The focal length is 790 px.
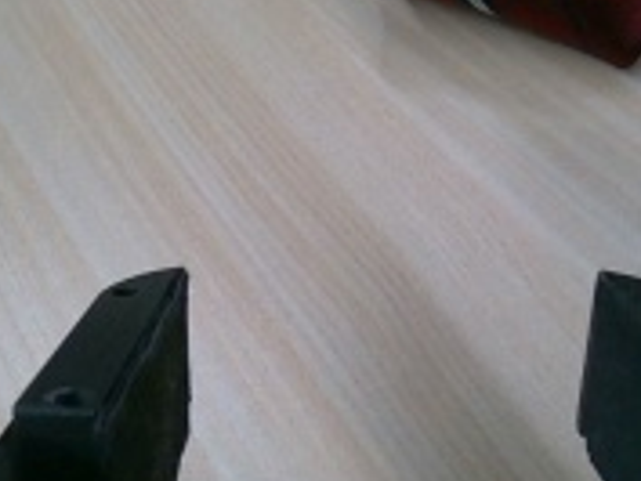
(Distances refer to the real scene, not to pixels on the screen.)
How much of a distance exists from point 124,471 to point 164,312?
0.075ft

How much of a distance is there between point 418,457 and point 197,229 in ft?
0.239

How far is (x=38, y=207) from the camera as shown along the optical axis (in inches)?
7.75

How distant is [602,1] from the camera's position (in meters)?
0.163

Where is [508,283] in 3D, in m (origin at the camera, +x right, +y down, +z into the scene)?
(0.039, 0.009, 0.162)

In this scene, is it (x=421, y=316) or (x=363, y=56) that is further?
(x=363, y=56)

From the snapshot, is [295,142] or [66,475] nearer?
[66,475]

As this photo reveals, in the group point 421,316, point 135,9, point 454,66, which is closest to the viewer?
point 421,316

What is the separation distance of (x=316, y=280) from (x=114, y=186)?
2.33 inches

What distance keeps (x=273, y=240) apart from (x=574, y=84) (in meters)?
0.075

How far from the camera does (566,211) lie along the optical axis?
0.543 feet

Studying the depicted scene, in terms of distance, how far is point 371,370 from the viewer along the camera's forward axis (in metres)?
0.162

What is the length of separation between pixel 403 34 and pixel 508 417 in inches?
3.72

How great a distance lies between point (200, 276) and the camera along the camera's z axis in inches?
7.05

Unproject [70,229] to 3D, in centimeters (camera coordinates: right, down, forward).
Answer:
(-6.1, -0.3, 19.2)

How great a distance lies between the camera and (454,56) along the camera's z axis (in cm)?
18.6

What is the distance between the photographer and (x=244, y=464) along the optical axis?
0.526 ft

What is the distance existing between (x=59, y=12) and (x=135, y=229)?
0.246 ft

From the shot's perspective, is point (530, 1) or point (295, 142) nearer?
point (530, 1)

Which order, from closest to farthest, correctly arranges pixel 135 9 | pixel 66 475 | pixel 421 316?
pixel 66 475
pixel 421 316
pixel 135 9

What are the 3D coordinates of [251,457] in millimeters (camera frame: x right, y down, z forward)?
(-14, 45, 161)

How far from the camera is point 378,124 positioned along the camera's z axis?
18.4cm

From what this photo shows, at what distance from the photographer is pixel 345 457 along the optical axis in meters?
0.156
